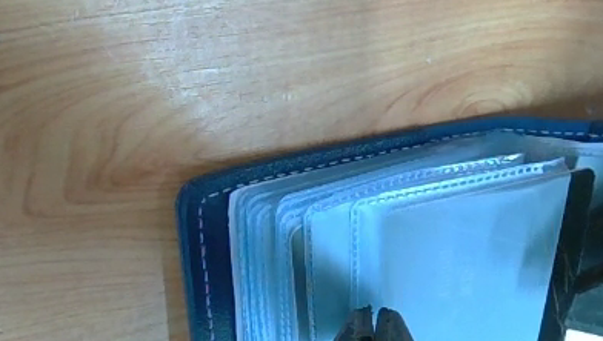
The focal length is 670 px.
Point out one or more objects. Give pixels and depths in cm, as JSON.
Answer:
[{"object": "thin black credit card", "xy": [557, 317], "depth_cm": 16.5}, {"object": "open navy-blue booklet card holder", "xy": [206, 271], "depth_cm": 13.0}]

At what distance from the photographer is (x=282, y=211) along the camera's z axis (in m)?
0.13

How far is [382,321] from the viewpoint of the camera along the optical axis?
132 millimetres

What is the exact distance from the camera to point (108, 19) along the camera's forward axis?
11.0cm

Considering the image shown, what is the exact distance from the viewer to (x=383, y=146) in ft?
0.47

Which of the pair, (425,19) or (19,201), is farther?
(425,19)

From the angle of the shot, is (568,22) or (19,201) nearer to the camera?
(19,201)

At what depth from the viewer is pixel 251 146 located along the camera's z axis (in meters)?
0.13

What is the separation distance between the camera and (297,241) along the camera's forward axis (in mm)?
133

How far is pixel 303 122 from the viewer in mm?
135

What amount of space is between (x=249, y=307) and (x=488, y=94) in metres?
0.07

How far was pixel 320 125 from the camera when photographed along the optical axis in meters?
0.14

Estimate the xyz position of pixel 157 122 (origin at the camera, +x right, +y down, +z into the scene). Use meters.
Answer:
(-0.025, -0.008, 0.121)

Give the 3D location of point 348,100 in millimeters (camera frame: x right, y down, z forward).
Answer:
(10, -14, 137)

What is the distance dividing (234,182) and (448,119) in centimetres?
5.4

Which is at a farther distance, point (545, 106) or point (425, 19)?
point (545, 106)

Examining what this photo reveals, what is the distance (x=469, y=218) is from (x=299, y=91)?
0.05 meters

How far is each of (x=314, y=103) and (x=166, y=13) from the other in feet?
0.11
